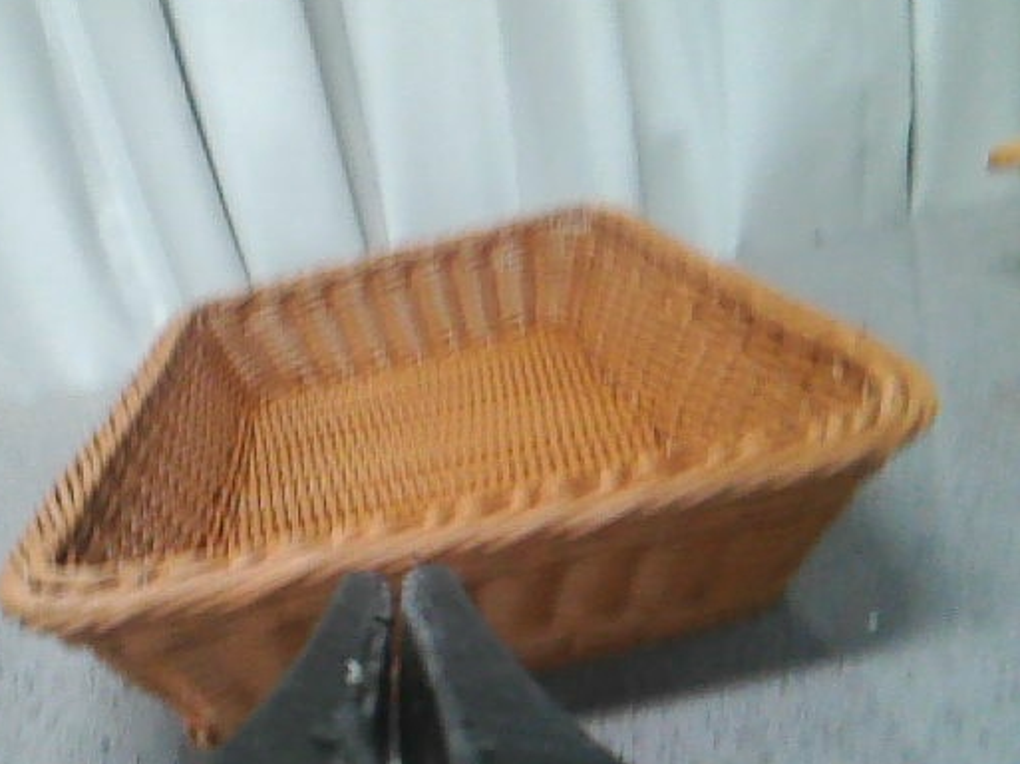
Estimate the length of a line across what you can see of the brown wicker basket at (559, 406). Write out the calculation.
Actual size ≈ 24.1 cm
Edge pixels: (3, 574), (896, 355)
Size in pixels = sqrt((896 - 3)^2 + (574 - 355)^2) = 919 px
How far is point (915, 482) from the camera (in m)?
0.333
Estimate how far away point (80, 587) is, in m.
0.237
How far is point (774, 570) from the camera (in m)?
0.265
